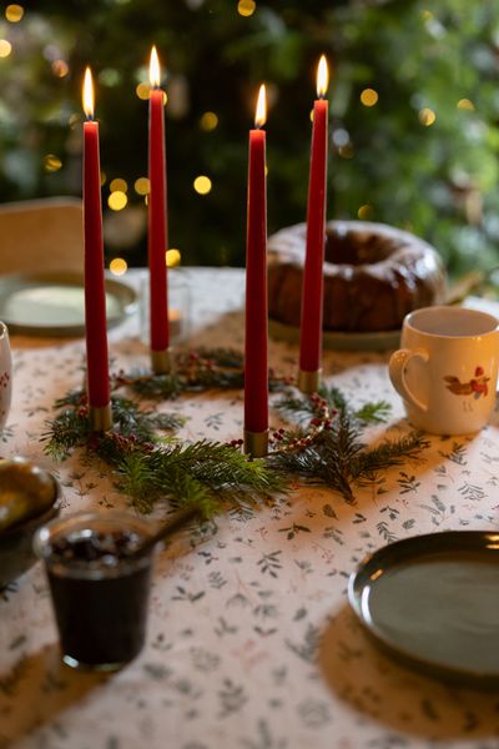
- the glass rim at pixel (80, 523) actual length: 8.1 centimetres.
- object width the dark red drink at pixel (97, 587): 6.5 centimetres.
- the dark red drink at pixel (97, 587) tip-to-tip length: 10.2 centimetres.
